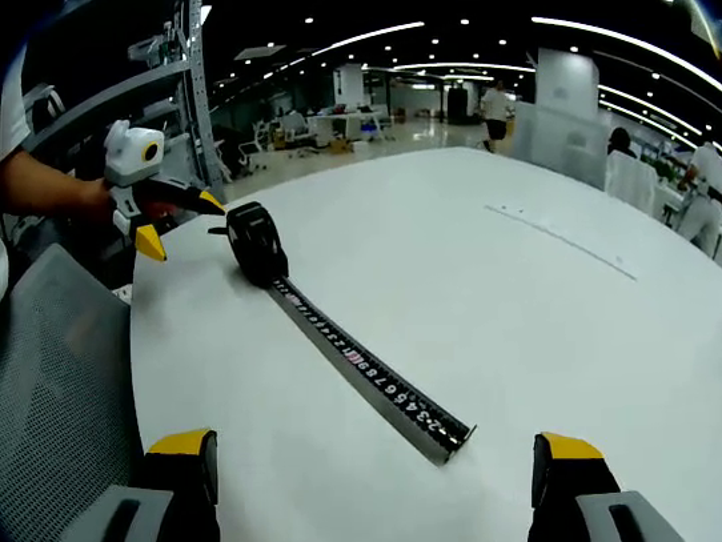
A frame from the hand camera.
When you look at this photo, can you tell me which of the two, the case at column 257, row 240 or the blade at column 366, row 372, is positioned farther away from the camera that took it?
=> the case
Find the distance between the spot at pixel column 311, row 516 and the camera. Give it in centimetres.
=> 11.6 centimetres
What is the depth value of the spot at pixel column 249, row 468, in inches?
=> 5.5 inches
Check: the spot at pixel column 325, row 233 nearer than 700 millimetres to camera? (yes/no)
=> yes
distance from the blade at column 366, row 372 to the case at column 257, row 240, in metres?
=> 0.186 metres
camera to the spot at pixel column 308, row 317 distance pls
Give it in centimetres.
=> 24.8 centimetres
